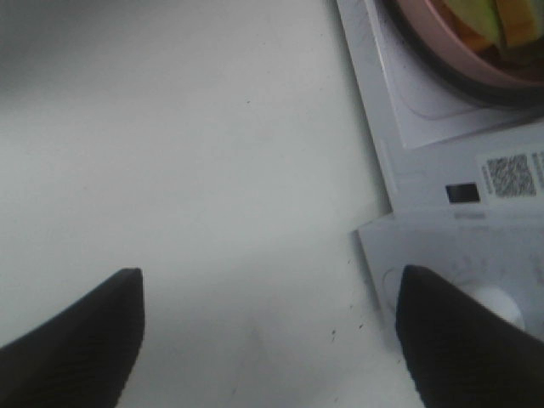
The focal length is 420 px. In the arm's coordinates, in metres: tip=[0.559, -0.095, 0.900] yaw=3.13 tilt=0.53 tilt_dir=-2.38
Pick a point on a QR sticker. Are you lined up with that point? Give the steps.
QR sticker: pixel (510, 174)
Spot straight below the gripper: (167, 235)
Error right in the image ≈ 0.124 m
Error up in the image ≈ 0.037 m
Image right, in the arm's axes = (cos(yaw), sin(yaw)) = (cos(3.13), sin(3.13)) = (-1.000, 0.012)
Image up, in the arm's axes = (-sin(yaw), cos(yaw)) = (-0.012, -1.000)
Move = error right * image right + error up * image up = 0.124 * (-1.000, 0.012) + 0.037 * (-0.012, -1.000) = (-0.124, -0.036) m
Goal = tip + move = (0.559, -0.095) + (-0.124, -0.036) = (0.435, -0.131) m
Length of the move = sqrt((-0.124)^2 + (-0.036)^2) = 0.129 m
Lined up (within 0.02 m)? 0.129 >= 0.02, so no
